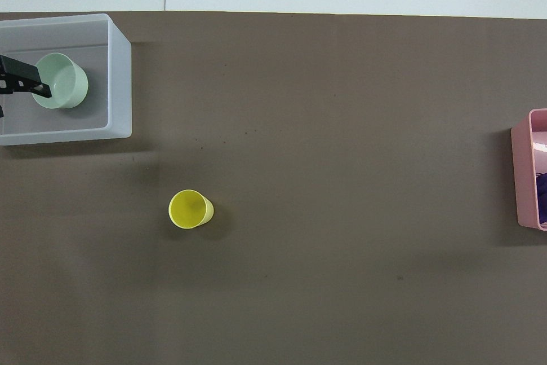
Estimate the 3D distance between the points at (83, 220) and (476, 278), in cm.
87.1
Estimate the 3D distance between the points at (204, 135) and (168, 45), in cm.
22.6
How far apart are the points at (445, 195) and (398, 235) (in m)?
0.138
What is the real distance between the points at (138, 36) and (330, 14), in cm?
44.3
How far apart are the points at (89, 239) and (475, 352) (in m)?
0.871
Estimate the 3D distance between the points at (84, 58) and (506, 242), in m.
1.040
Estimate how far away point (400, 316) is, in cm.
83.2
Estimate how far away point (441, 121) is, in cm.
87.0
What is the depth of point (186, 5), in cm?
88.1
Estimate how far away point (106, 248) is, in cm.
83.8
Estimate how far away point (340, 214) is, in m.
0.850
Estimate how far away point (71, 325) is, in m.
0.813
